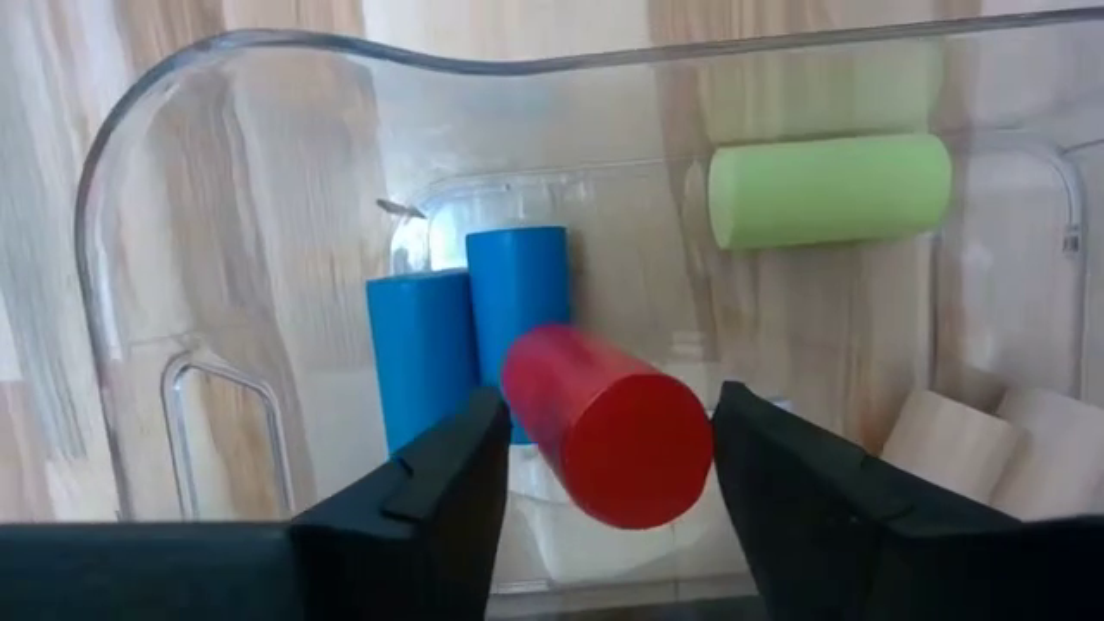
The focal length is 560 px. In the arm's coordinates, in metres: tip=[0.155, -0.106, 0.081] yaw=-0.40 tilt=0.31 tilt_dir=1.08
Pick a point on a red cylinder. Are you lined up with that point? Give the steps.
Red cylinder: at (614, 423)
Spot straight below the gripper: (609, 413)
Gap right in the picture ~ -0.001 m
Gap up in the picture ~ 0.002 m
Picture right, in the arm's axes = (cos(yaw), sin(yaw)) = (cos(-0.40), sin(-0.40)) = (0.921, -0.389)
Picture up, in the arm's axes = (-sin(yaw), cos(yaw)) = (0.389, 0.921)
Move = gap right * picture right + gap up * picture up = -0.001 * (0.921, -0.389) + 0.002 * (0.389, 0.921) = (0.000, 0.002) m
New position = tip + move = (0.155, -0.106) + (0.000, 0.002) = (0.155, -0.104) m
Distance to move = sqrt(0.000**2 + 0.002**2) = 0.002 m
Lined up (within 0.02 m)? 0.002 < 0.02, so yes
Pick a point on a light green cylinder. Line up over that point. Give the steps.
Light green cylinder: at (828, 190)
Spot straight below the gripper: (609, 413)
Gap right in the picture ~ 0.065 m
Gap up in the picture ~ 0.052 m
Picture right, in the arm's axes = (cos(yaw), sin(yaw)) = (cos(-0.40), sin(-0.40)) = (0.921, -0.389)
Picture up, in the arm's axes = (-sin(yaw), cos(yaw)) = (0.389, 0.921)
Move = gap right * picture right + gap up * picture up = 0.065 * (0.921, -0.389) + 0.052 * (0.389, 0.921) = (0.080, 0.023) m
New position = tip + move = (0.155, -0.106) + (0.080, 0.023) = (0.235, -0.083) m
Distance to move = sqrt(0.080**2 + 0.023**2) = 0.083 m
Lined up to begin with (within 0.02 m)? 0.083 >= 0.02, so no
